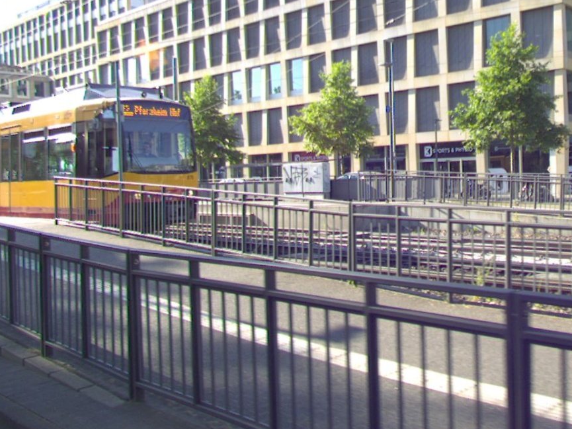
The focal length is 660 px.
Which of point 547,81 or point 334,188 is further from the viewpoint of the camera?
point 547,81

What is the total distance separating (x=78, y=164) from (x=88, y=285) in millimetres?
8544

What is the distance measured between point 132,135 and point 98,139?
1362 mm

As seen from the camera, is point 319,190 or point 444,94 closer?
point 319,190

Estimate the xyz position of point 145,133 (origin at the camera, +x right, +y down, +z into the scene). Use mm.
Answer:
(-3185, -1861, 15969)

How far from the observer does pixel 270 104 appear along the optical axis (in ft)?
184

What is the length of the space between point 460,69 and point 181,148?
93.6ft

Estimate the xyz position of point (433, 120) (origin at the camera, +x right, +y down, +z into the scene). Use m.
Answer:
(10.02, -6.19, 43.56)

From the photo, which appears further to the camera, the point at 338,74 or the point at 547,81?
the point at 338,74

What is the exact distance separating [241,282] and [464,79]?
1424 inches

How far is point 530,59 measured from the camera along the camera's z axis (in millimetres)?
30839

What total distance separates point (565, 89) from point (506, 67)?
22.5 ft

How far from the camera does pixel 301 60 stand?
175 ft

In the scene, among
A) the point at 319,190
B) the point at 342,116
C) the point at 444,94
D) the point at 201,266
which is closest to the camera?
the point at 201,266

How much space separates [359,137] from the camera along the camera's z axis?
40072 millimetres

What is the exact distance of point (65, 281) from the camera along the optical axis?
340 inches

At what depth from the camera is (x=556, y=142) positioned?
3092 cm

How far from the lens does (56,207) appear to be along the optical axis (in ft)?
56.7

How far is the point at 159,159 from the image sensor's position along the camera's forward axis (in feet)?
57.5

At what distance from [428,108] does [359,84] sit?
22.7 feet

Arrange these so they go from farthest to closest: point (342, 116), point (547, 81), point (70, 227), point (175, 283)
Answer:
point (342, 116) > point (547, 81) > point (70, 227) > point (175, 283)

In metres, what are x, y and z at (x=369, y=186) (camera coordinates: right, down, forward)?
(2.47, -0.79, 19.06)

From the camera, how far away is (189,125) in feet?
55.1
